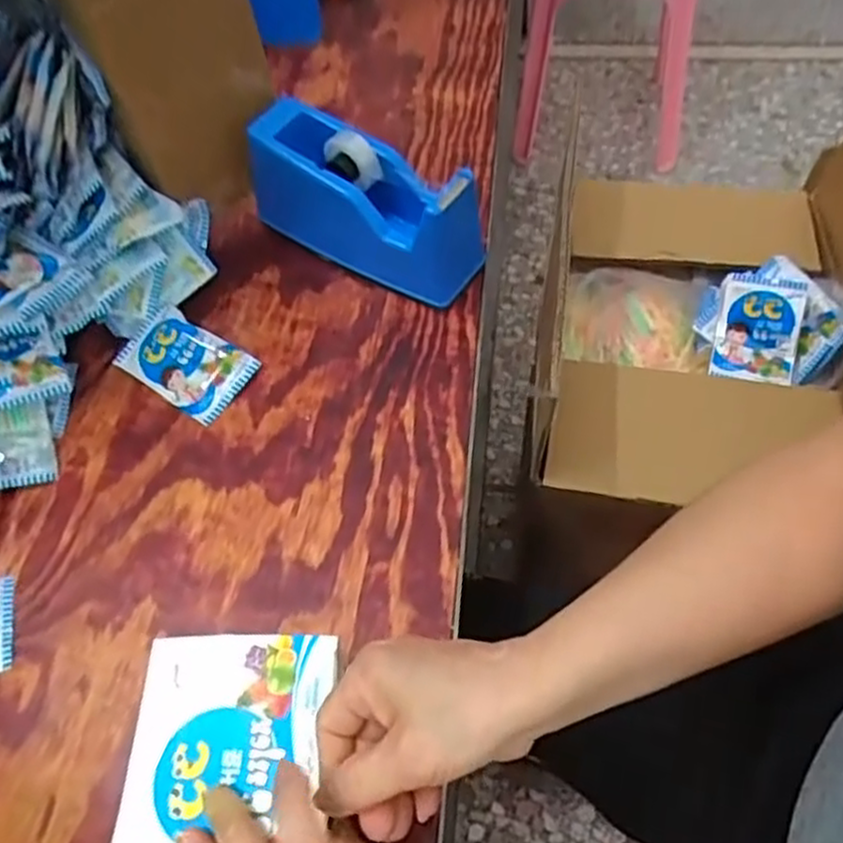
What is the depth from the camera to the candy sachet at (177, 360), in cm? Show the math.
Edges: (140, 330), (235, 397)
Physical size across the line of sight ~ 9.3 cm
Size in pixels = sqrt((235 - 140)**2 + (397 - 330)**2) = 116 px
Focal length ~ 740 px
Distance = focal length * physical size / size in pixels = 740 * 9.3 / 116 = 59.3 cm
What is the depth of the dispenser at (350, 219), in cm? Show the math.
Edges: (249, 156), (486, 251)
Physical size across the line of sight ~ 21.8 cm
Size in pixels = sqrt((486 - 249)**2 + (251 - 156)**2) = 255 px
Distance = focal length * physical size / size in pixels = 740 * 21.8 / 255 = 63.3 cm
